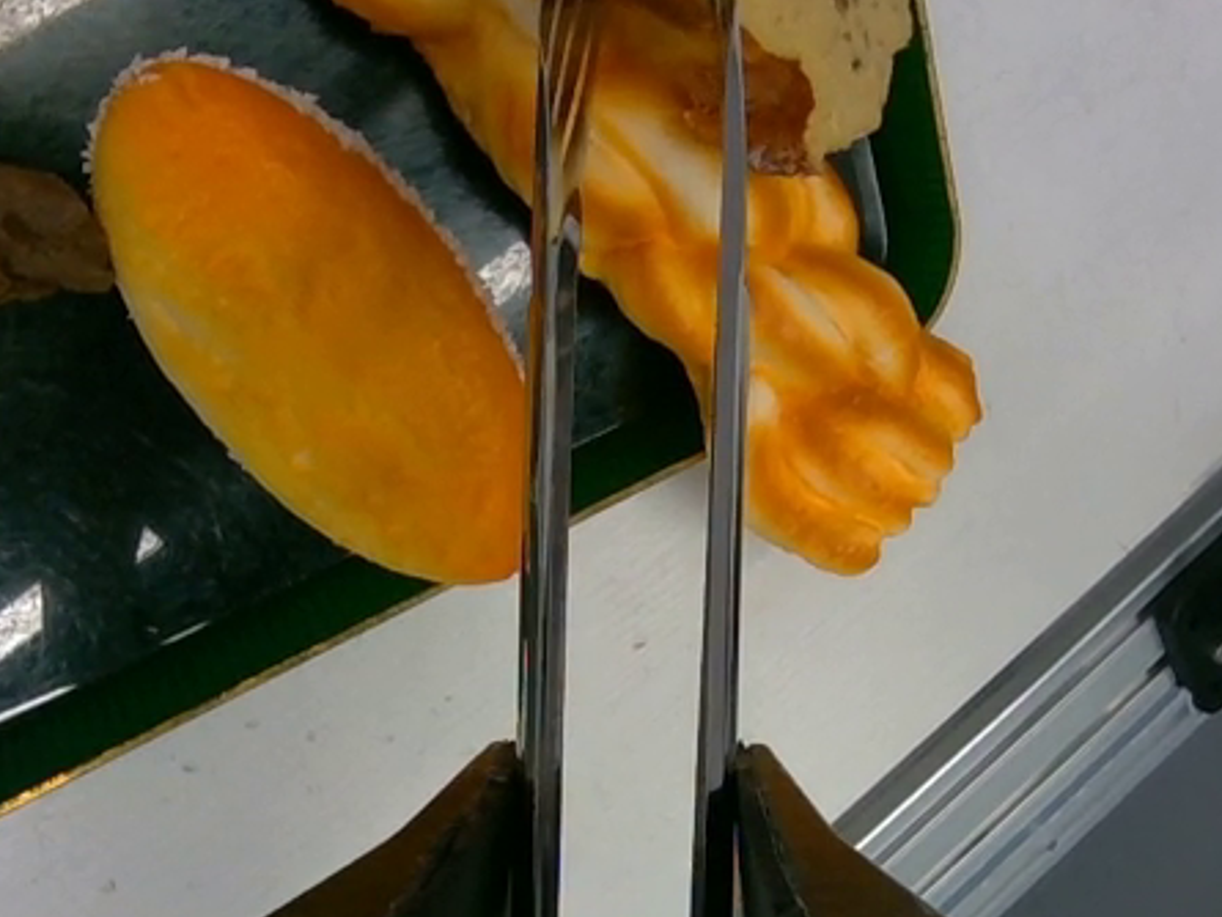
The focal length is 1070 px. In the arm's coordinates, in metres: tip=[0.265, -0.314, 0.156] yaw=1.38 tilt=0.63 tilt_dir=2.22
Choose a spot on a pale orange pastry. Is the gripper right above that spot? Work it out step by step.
Pale orange pastry: at (308, 308)
Where the gripper would land: (468, 536)
Error right in the picture ≈ -0.026 m
Error up in the picture ≈ 0.049 m
Picture right, in the arm's axes = (cos(yaw), sin(yaw)) = (cos(1.38), sin(1.38)) = (0.190, 0.982)
Picture up, in the arm's axes = (-sin(yaw), cos(yaw)) = (-0.982, 0.190)
Move = error right × picture right + error up × picture up = -0.026 × (0.190, 0.982) + 0.049 × (-0.982, 0.190) = (-0.053, -0.016) m
Goal = tip + move = (0.265, -0.314) + (-0.053, -0.016) = (0.212, -0.330) m
Length of the move = √((-0.053)² + (-0.016)²) = 0.055 m
Lined up (within 0.02 m)? 0.055 ≥ 0.02, so no
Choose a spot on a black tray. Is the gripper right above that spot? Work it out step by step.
Black tray: at (53, 569)
Where the gripper would land: (468, 536)
Error right in the picture ≈ -0.081 m
Error up in the picture ≈ -0.013 m
Picture right, in the arm's axes = (cos(yaw), sin(yaw)) = (cos(1.38), sin(1.38)) = (0.190, 0.982)
Picture up, in the arm's axes = (-sin(yaw), cos(yaw)) = (-0.982, 0.190)
Move = error right × picture right + error up × picture up = -0.081 × (0.190, 0.982) + (-0.013) × (-0.982, 0.190) = (-0.003, -0.082) m
Goal = tip + move = (0.265, -0.314) + (-0.003, -0.082) = (0.262, -0.396) m
Length of the move = √((-0.003)² + (-0.082)²) = 0.082 m
Lined up (within 0.02 m)? 0.082 ≥ 0.02, so no
